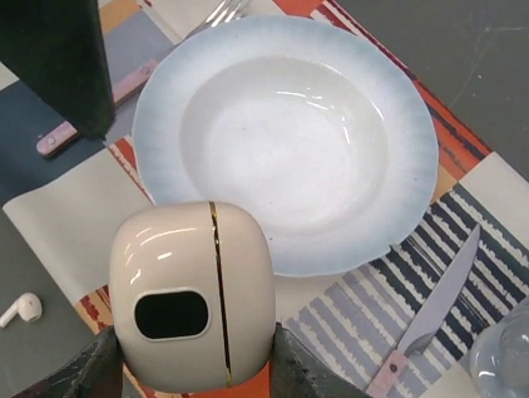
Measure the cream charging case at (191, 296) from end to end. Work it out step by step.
True size ≈ 5.0 cm
Opposite edges: (183, 205), (201, 390)
Size in the image = √((201 - 183)² + (390 - 205)²) = 186 px
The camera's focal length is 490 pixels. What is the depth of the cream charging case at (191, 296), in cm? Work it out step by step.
Distance = focal length × true size / size in the image = 490 × 5.0 / 186 = 13.2 cm
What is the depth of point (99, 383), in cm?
10.6
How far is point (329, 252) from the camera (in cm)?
30.9
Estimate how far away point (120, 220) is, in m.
0.349
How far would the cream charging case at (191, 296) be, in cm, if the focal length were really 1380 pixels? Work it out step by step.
Distance = focal length × true size / size in the image = 1380 × 5.0 / 186 = 37.1 cm
